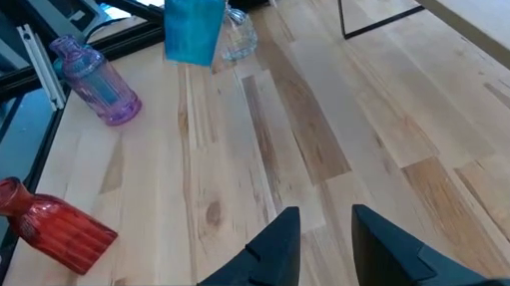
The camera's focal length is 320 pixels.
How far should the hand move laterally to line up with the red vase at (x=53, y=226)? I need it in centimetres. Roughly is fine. Left: 24 cm.
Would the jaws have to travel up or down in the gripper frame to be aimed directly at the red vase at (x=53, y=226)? Down.
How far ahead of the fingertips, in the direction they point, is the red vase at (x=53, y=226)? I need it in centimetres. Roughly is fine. 17 cm.
